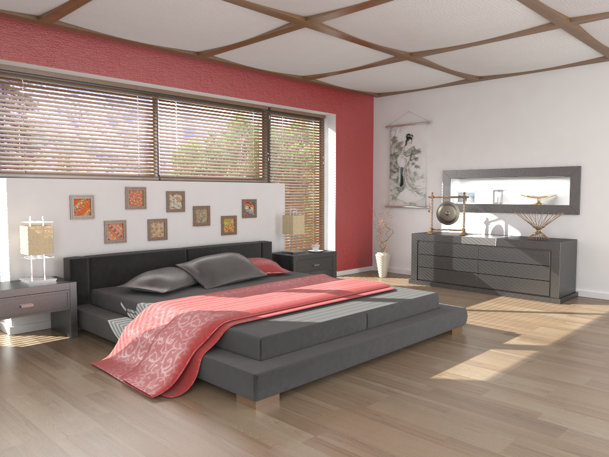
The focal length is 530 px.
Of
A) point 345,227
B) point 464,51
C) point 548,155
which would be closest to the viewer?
point 464,51

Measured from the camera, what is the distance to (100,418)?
2549 mm

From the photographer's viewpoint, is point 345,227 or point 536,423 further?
point 345,227

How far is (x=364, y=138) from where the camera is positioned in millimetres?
7213

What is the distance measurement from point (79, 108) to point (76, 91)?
0.14 metres

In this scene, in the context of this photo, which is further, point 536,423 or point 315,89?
point 315,89

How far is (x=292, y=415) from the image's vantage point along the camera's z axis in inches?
102

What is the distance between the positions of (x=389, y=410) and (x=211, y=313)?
1.20m

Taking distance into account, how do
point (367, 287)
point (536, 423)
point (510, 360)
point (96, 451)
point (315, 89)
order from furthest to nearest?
point (315, 89) > point (367, 287) > point (510, 360) > point (536, 423) > point (96, 451)

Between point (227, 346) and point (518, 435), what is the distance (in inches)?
61.7

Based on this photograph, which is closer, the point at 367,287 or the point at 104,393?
the point at 104,393

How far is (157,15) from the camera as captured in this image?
3.71 meters

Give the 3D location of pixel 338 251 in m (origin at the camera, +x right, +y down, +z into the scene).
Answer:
(0.44, 0.30, 6.93)

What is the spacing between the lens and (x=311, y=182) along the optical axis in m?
6.77

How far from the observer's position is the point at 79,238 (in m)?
4.40

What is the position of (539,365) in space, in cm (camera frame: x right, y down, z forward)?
(148, 86, 333)

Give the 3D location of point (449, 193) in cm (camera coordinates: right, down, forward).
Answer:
(180, -43, 656)

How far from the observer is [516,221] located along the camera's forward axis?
6.01 metres

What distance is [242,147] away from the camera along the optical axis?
237 inches

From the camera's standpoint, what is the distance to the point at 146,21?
3.81m

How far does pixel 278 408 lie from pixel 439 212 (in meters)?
4.16

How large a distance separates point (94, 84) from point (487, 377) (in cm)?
402

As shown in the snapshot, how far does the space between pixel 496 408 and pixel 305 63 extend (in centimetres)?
355
